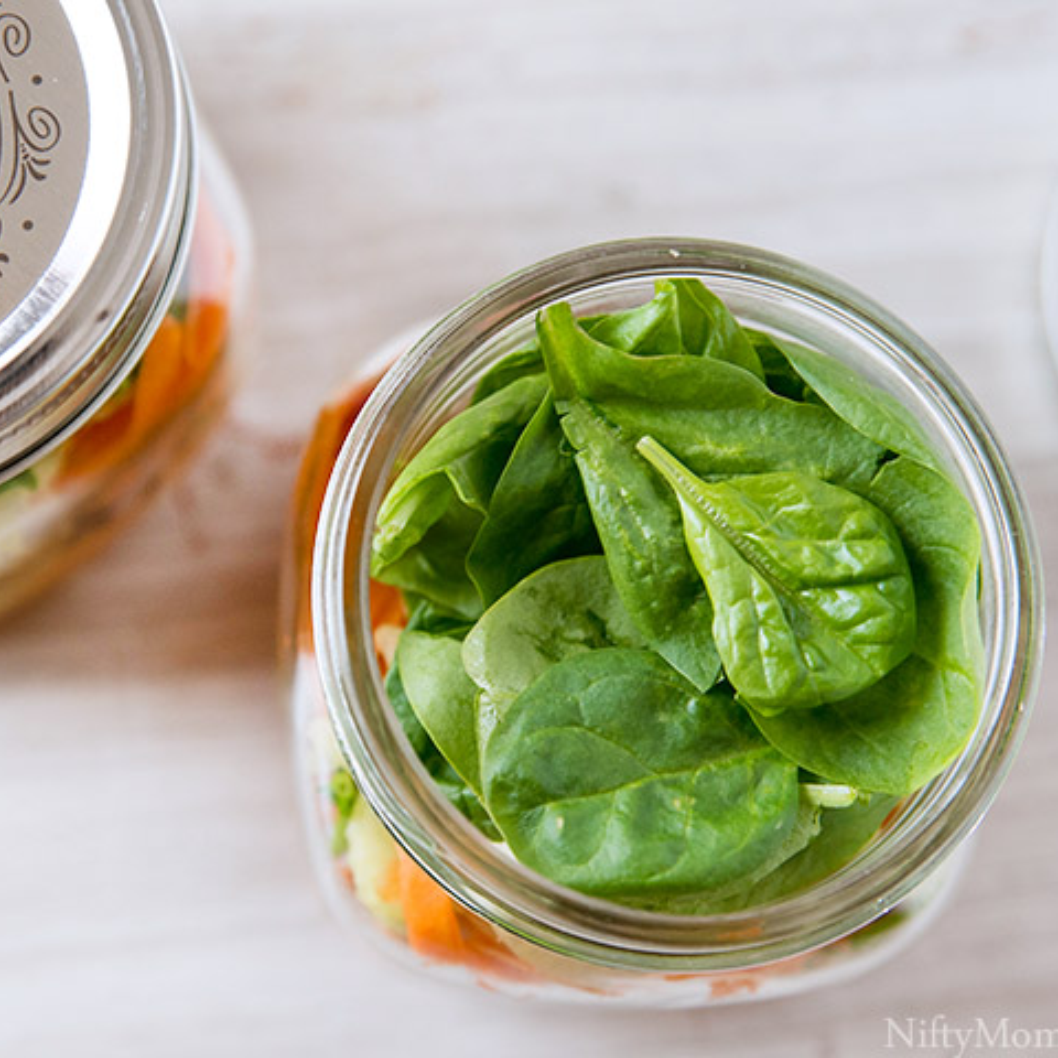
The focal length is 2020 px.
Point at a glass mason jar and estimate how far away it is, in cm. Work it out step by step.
Position in the image: (477, 876)
Edges: (430, 968), (854, 294)
Apparent span = √((854 − 430)² + (968 − 294)²) = 796 px
True span ≈ 9.4 cm
Depth = focal length × true span ÷ apparent span = 2020 × 9.4 ÷ 796 = 23.9 cm
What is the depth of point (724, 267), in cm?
24.0
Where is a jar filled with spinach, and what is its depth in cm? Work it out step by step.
Position in the image: (657, 631)
Edges: (439, 968), (862, 300)
Apparent span = √((862 − 439)² + (968 − 300)²) = 791 px
True span ≈ 9.0 cm
Depth = focal length × true span ÷ apparent span = 2020 × 9.0 ÷ 791 = 23.0 cm
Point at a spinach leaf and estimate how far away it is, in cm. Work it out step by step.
Position in the image: (699, 411)
Edges: (541, 349), (871, 468)
Apparent span = √((871 − 541)² + (468 − 349)²) = 351 px
True span ≈ 4.0 cm
Depth = focal length × true span ÷ apparent span = 2020 × 4.0 ÷ 351 = 23.0 cm
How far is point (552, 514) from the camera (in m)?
0.23
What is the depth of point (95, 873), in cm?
32.9
